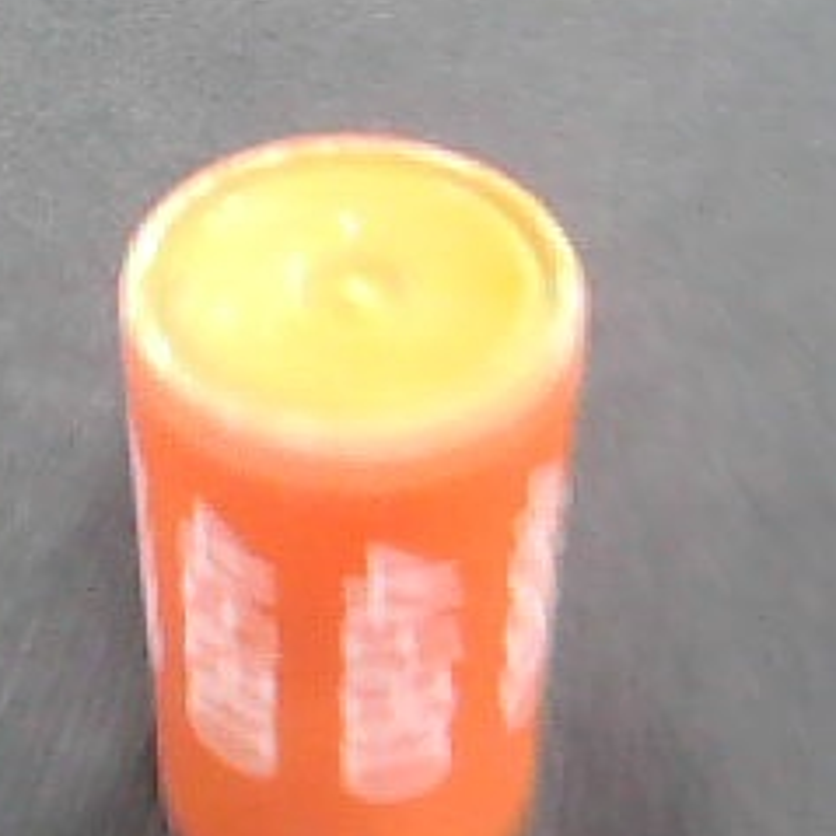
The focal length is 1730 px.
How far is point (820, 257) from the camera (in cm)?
29.2
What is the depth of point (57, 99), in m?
0.316
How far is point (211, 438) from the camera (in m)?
0.150
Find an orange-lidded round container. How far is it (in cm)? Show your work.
Pixel: (351, 306)
Edges: (141, 540), (557, 540)
Size in pixels = 557 - 141 = 416 px
True size ≈ 4.1 cm
Depth = focal length · true size / size in pixels = 1730 · 4.1 / 416 = 17.1 cm
